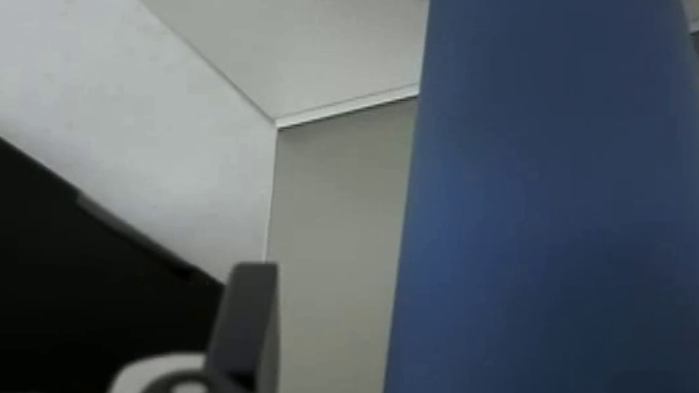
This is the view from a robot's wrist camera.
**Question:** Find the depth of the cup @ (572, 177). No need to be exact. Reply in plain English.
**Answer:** It's 20 centimetres away.

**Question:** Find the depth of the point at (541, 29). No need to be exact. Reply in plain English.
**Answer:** It's 22 centimetres away.

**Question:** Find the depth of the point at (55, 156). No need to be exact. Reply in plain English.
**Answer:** It's 45 centimetres away.

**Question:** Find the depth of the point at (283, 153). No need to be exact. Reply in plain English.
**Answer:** It's 37 centimetres away.

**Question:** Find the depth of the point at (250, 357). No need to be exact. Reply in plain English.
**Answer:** It's 13 centimetres away.

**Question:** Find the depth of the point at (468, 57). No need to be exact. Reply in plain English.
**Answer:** It's 23 centimetres away.

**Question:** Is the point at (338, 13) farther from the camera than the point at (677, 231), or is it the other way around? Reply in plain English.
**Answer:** My answer is the point at (338, 13).

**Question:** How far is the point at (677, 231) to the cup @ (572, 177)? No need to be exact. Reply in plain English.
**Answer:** Around 2 centimetres, point to point.

